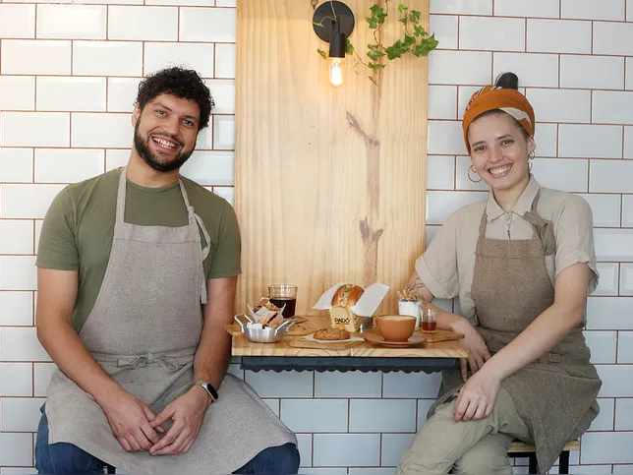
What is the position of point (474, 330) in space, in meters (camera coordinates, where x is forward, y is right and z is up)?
(2.38, 0.53, -0.31)

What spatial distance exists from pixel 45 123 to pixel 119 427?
121 centimetres

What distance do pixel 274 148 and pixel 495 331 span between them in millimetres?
1038

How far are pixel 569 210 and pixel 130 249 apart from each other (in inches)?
56.5

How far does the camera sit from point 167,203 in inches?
95.2

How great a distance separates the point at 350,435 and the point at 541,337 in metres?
0.92

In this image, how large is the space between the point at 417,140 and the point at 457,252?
47 centimetres

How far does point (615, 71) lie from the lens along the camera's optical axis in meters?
2.74

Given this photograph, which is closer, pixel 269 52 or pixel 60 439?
pixel 60 439

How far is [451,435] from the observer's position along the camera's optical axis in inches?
79.8

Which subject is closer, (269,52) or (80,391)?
(80,391)

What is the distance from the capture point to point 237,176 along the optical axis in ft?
8.67

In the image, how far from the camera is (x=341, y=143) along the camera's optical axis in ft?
8.76

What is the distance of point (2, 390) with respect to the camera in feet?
8.74

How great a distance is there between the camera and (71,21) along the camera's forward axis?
2629mm

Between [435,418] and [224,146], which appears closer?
[435,418]

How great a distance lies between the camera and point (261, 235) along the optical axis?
8.74 ft

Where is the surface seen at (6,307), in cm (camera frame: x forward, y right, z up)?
(266, -116, -26)

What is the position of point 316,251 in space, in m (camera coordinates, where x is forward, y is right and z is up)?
(2.68, 0.00, -0.05)

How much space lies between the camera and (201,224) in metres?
2.43

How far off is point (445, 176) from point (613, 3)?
37.0 inches
